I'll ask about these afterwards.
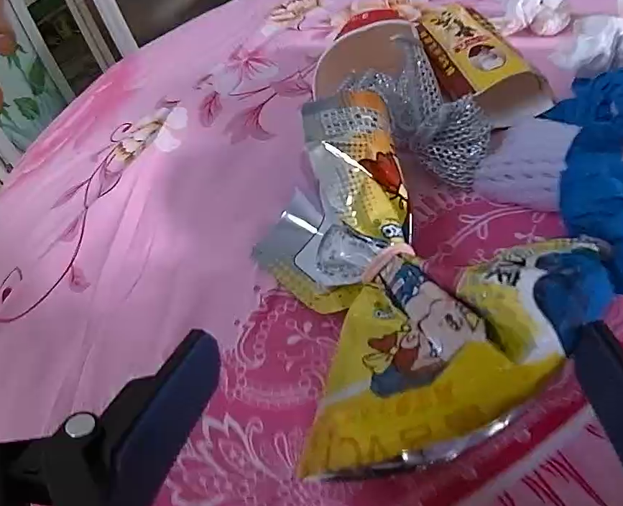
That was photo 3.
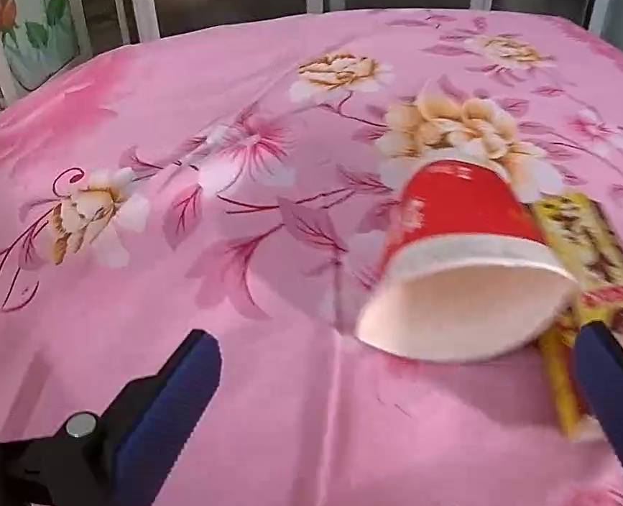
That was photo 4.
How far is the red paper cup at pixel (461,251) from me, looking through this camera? Approx. 5.7 inches
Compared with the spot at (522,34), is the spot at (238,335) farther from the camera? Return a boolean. False
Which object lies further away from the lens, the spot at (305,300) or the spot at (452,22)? The spot at (452,22)
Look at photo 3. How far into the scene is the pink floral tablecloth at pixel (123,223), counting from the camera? Approx. 11.2 inches
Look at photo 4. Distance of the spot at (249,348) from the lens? Approx. 7.6 inches
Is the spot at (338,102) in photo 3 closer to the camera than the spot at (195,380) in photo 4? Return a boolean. False
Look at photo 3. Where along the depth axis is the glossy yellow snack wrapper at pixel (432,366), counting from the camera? Approx. 4.4 inches
